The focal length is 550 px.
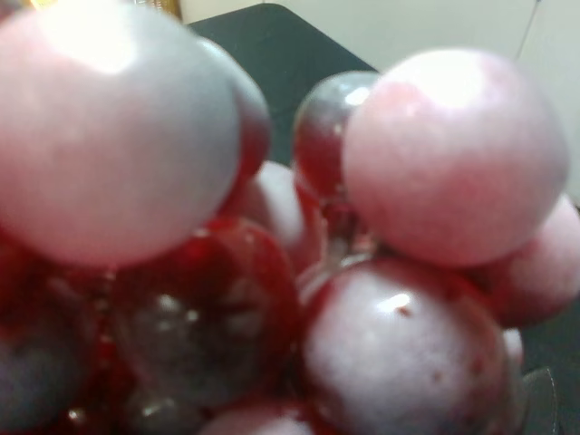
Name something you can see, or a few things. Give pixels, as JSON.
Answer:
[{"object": "grapes", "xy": [271, 236]}]

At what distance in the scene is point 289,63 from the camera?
0.705 m

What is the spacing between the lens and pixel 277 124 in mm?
609

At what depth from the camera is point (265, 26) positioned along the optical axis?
0.765 meters

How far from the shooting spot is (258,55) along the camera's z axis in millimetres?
714

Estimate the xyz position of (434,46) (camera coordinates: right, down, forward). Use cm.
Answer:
(16.4, -19.7, 64.0)

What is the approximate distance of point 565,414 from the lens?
15.62 inches

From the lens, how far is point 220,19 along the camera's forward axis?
0.773 m

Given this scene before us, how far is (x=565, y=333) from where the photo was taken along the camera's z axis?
1.456 ft

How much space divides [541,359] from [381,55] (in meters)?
0.433

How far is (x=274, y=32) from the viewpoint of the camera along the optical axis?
0.757 m

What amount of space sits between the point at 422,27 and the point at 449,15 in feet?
0.143

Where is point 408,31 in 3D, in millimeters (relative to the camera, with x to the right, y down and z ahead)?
(139, -224, 665)
